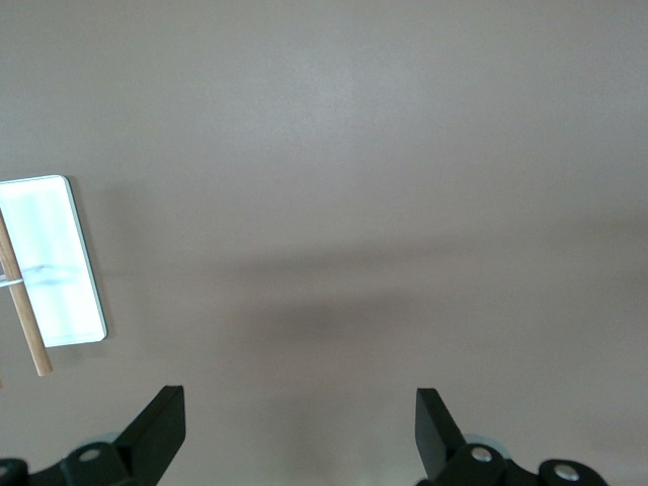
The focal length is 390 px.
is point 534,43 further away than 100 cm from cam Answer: no
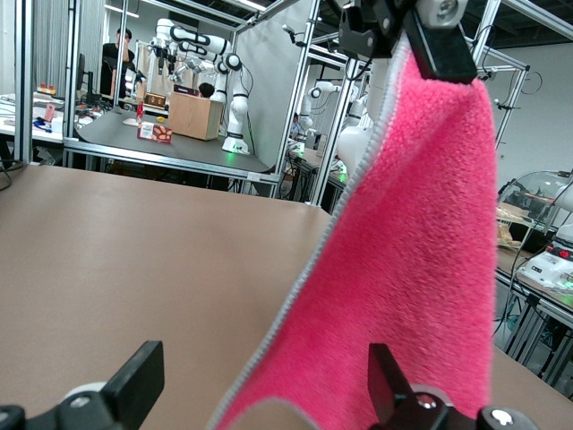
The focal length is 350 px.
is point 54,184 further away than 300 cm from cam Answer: no
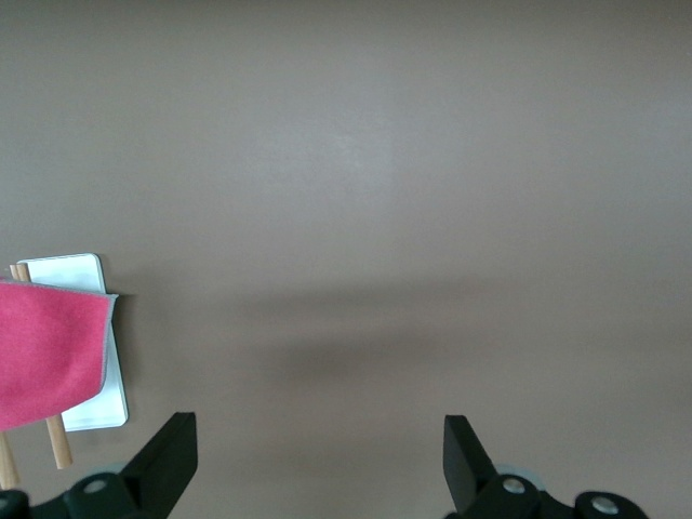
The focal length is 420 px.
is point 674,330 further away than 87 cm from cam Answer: no
